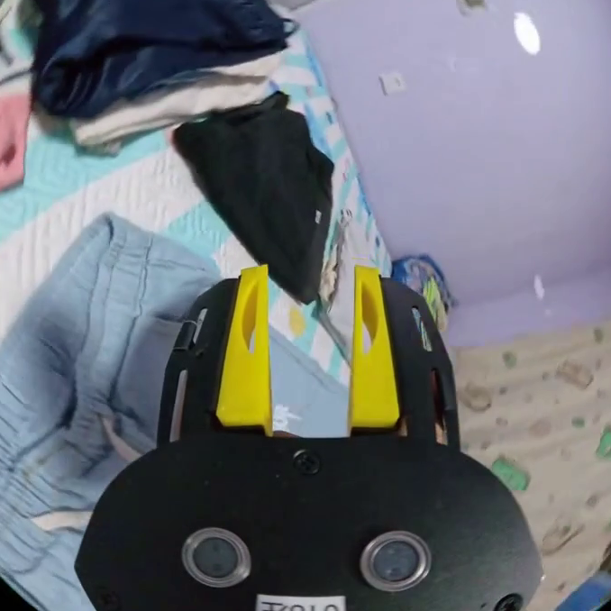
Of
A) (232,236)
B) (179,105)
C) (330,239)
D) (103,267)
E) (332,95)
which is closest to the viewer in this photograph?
(103,267)

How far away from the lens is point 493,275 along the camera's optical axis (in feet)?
4.872

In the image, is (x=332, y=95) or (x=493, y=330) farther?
(x=493, y=330)

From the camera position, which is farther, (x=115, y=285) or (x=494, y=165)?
(x=494, y=165)

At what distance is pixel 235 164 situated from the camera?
0.929 ft

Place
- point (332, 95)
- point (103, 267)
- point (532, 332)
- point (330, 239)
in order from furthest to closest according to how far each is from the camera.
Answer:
1. point (532, 332)
2. point (332, 95)
3. point (330, 239)
4. point (103, 267)

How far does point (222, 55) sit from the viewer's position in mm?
191

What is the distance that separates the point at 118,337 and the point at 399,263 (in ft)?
5.010

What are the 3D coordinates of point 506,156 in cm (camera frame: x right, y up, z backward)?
(106.7, 74.4, -91.6)

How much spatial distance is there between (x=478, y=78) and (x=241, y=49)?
4.056 ft

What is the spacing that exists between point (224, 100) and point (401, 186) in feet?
3.926

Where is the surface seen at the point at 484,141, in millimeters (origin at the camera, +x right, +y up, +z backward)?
(918, 801, -903)

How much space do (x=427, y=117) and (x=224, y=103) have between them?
1135mm

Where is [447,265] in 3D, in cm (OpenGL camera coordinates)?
(94.9, 24.5, -151.7)

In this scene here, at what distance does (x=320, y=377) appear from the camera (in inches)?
19.79

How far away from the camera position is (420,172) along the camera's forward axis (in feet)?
3.701

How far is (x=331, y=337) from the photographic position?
1.905ft

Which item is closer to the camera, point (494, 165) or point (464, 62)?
point (464, 62)

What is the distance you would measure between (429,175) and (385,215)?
1.146 ft

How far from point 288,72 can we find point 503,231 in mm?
1491

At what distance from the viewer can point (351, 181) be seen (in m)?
1.000

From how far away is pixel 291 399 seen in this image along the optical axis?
40.3cm

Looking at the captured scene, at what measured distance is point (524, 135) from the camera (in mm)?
798
